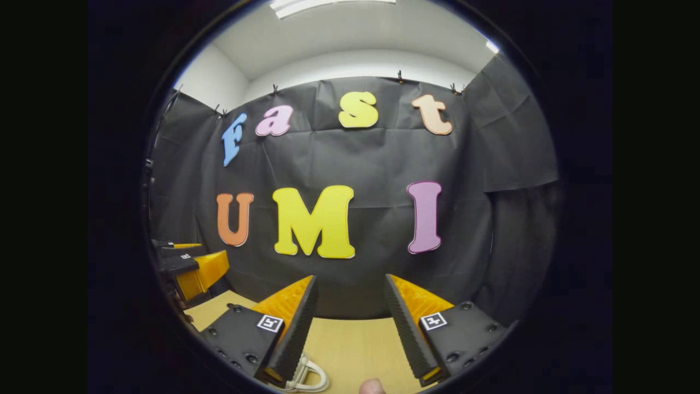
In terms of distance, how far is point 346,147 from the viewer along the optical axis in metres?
0.710

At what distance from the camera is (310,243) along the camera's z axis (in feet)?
2.355

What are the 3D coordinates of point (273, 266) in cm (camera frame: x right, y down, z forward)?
(-33.7, 27.4, 74.1)

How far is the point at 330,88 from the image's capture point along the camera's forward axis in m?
0.722

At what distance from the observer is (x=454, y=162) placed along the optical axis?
0.659m

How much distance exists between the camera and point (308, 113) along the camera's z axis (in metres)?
0.736

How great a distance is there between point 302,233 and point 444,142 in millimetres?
780

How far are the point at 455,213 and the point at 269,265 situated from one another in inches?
34.17

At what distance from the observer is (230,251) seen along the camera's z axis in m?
0.803

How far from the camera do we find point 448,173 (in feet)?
2.169

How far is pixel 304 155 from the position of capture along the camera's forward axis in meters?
0.725

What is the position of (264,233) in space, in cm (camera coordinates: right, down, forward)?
(-37.2, 10.2, 74.8)

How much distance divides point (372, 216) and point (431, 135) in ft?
1.638

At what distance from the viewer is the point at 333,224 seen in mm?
706

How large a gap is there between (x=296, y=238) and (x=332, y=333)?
0.502 metres

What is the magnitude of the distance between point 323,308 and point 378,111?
3.515 feet

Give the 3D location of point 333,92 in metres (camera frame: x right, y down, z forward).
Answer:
(-0.069, -0.702, 0.723)

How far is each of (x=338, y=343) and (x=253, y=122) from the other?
126.6 centimetres
